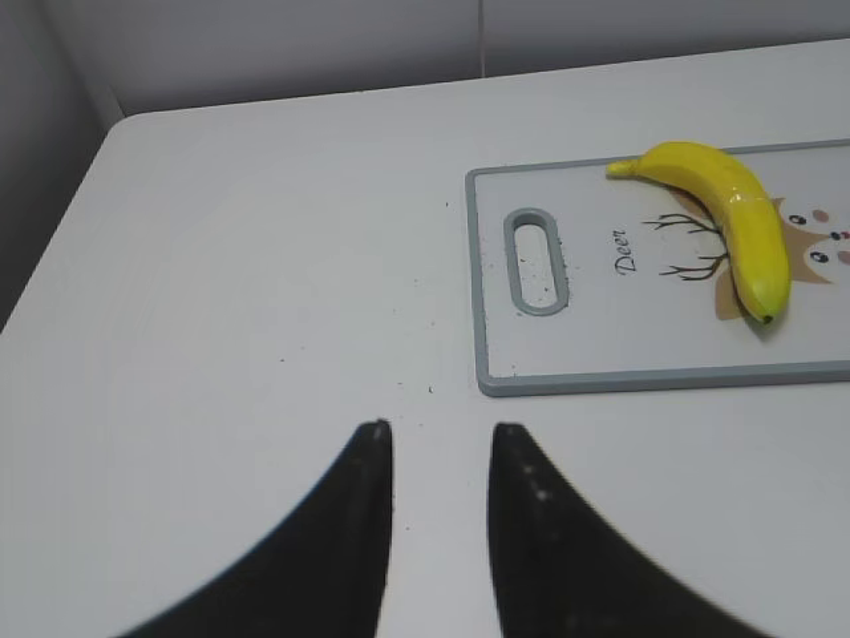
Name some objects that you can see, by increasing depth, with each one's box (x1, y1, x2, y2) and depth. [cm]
1. yellow banana: [607, 142, 790, 324]; 42.3 cm
2. gray cutting board: [466, 141, 850, 396]; 45.2 cm

